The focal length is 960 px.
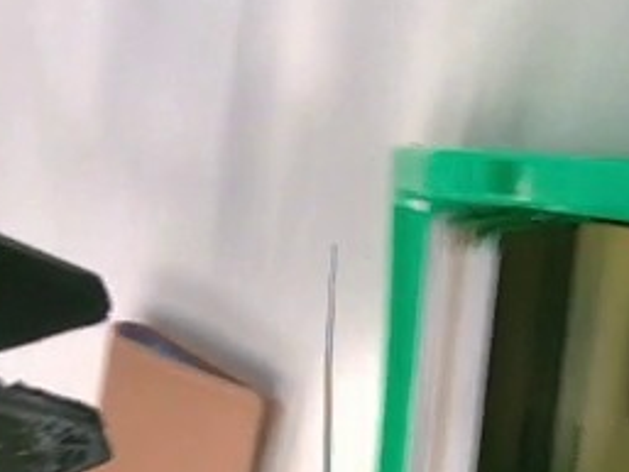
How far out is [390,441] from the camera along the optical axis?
25.8cm

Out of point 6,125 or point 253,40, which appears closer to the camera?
point 253,40

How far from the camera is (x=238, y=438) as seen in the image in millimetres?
326

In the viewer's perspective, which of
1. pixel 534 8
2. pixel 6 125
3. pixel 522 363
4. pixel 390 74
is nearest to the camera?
pixel 522 363

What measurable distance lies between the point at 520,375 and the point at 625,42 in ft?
0.30

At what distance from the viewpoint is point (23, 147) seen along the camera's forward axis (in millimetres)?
408

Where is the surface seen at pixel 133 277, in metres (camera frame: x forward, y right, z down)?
(0.375, -0.070, 0.017)

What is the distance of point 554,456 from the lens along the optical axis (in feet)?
0.86

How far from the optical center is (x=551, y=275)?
25.2 cm

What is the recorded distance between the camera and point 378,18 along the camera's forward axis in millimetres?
302

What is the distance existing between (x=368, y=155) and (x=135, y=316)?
0.406 ft

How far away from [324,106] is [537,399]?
11.9 centimetres

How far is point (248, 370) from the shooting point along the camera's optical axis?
13.48 inches

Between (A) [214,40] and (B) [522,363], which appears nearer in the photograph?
(B) [522,363]

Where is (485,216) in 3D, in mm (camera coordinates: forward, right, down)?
(225, 40, -4)

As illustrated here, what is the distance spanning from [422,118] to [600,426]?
106mm

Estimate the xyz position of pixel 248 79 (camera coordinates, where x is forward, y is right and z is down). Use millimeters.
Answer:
(334, -22, -51)

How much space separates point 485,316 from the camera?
0.728 feet

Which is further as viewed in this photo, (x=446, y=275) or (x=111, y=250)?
(x=111, y=250)

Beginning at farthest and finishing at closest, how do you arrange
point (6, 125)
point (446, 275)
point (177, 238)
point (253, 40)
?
point (6, 125) → point (177, 238) → point (253, 40) → point (446, 275)

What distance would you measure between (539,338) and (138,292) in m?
0.17

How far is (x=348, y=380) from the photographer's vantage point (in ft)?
1.04

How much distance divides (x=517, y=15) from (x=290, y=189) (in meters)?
0.09
